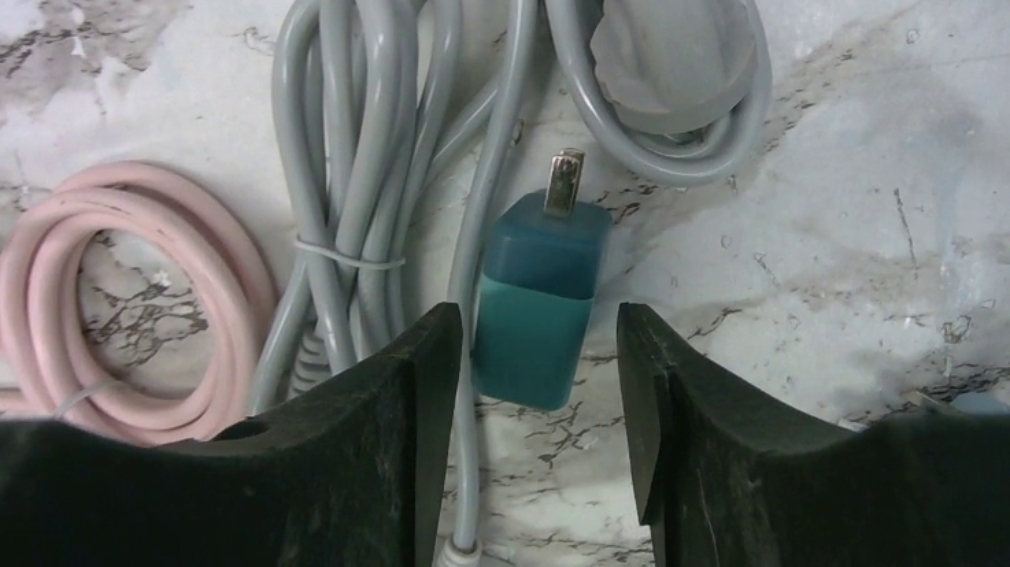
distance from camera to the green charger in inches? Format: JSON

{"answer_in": 5.3}

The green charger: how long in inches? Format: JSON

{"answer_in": 2.5}

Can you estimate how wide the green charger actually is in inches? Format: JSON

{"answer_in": 1.0}

